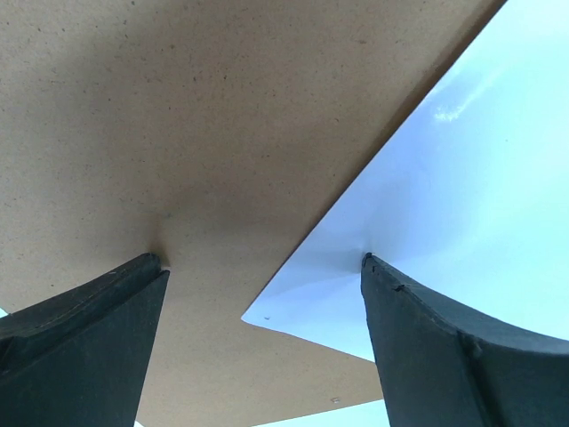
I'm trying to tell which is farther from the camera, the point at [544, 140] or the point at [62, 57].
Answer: The point at [544, 140].
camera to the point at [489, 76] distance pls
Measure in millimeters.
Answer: Approx. 113mm.
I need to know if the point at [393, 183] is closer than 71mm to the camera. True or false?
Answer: False.
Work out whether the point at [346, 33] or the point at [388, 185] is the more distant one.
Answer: The point at [388, 185].
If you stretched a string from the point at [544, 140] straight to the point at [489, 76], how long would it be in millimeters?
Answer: Approx. 32mm.
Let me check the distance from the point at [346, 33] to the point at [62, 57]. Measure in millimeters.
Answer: Approx. 78mm.
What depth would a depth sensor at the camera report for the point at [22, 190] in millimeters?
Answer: Approx. 127mm.
